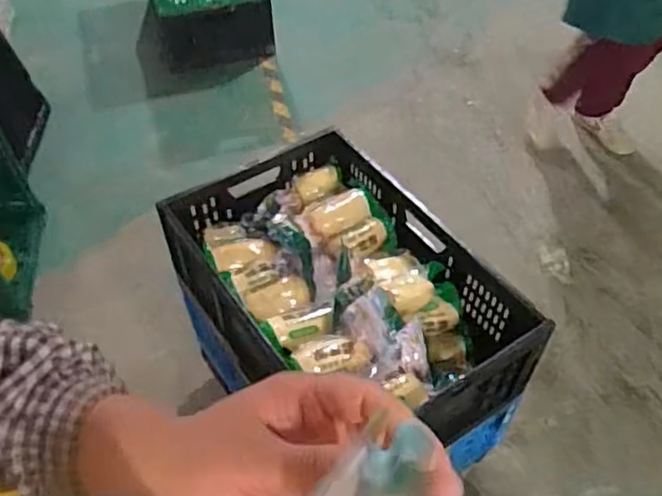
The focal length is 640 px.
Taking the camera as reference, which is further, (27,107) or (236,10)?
(236,10)

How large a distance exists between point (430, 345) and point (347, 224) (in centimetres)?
27.1

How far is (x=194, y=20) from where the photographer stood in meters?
2.345

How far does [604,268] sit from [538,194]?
0.292 m

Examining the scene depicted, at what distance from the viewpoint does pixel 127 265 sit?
1677 mm

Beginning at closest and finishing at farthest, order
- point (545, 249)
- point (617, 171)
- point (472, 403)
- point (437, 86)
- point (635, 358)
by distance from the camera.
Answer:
point (472, 403) → point (635, 358) → point (545, 249) → point (617, 171) → point (437, 86)

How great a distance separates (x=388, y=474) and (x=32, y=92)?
2.121m

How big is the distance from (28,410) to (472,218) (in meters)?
1.608

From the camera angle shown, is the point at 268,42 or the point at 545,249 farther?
the point at 268,42

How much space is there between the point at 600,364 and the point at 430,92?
1.086 m

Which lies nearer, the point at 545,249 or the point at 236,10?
the point at 545,249

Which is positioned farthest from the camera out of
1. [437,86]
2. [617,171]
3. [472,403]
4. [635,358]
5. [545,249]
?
[437,86]

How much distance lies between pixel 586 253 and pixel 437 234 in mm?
800

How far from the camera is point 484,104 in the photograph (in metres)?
2.051

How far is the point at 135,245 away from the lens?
1.712 m

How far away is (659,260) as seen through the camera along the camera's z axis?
1727 millimetres

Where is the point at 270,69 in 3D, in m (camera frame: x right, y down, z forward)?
(-0.226, -0.667, 2.416)

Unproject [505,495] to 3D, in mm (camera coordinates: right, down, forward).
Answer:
(370, 526, 1335)

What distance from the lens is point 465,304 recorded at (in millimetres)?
1110

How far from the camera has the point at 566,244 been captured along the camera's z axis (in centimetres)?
176.7

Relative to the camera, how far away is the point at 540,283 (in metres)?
1.698

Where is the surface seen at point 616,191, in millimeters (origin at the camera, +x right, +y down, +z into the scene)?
(853, -169, 1894)

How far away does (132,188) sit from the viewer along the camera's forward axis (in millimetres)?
1876
